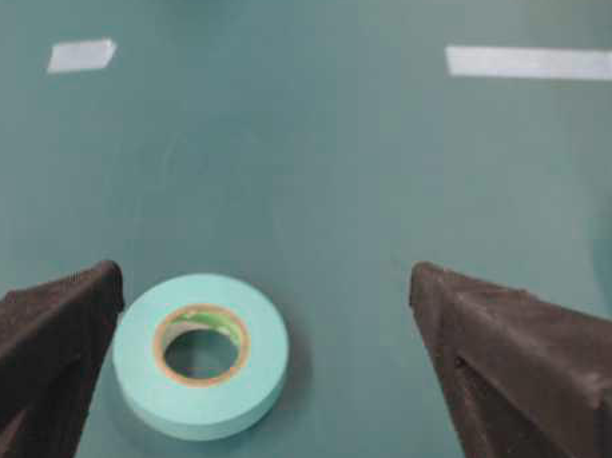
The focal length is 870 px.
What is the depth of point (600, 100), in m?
0.350
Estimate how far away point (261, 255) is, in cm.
30.2
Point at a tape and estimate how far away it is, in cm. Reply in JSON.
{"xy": [185, 406], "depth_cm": 25.2}
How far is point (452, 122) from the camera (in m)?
0.343
